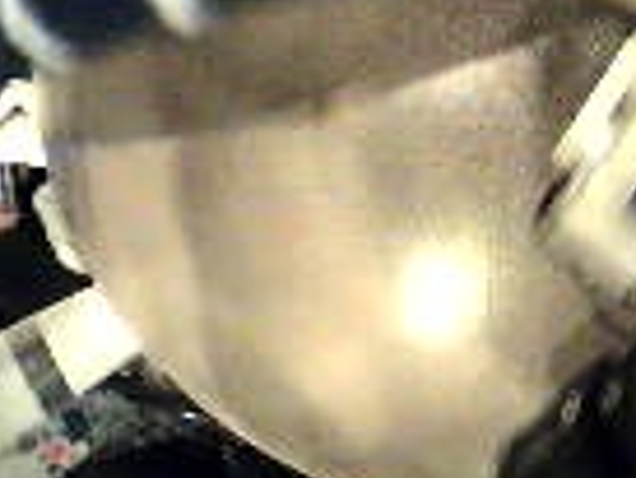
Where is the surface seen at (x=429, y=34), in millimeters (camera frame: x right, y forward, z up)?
(21, 64, 43)

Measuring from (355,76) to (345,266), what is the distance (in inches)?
2.04

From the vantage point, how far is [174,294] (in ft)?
0.62

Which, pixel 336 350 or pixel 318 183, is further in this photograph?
pixel 336 350

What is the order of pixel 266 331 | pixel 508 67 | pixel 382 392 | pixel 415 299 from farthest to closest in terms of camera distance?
pixel 266 331 → pixel 382 392 → pixel 415 299 → pixel 508 67

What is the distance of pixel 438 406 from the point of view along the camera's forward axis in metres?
0.10

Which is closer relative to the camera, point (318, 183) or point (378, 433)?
point (318, 183)

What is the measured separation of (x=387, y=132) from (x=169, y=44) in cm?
10.2

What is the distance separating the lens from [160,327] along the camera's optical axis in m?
0.23

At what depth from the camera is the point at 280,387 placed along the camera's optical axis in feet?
0.51

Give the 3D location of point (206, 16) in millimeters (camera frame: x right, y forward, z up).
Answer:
(-43, 108, 71)

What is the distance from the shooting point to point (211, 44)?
0.11 metres

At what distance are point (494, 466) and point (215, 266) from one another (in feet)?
0.41

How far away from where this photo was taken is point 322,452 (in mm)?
161

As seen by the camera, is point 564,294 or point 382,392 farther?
point 382,392

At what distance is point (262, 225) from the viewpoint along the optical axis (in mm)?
120

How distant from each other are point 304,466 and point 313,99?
0.605 feet

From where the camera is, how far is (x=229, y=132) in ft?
0.38

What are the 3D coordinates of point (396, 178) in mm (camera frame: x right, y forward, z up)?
(18, 81, 14)

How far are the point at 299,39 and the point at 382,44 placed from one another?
0.03 metres

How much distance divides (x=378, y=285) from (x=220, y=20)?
0.10m

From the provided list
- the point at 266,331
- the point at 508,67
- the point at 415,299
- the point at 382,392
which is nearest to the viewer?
the point at 508,67

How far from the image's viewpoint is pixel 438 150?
72 mm
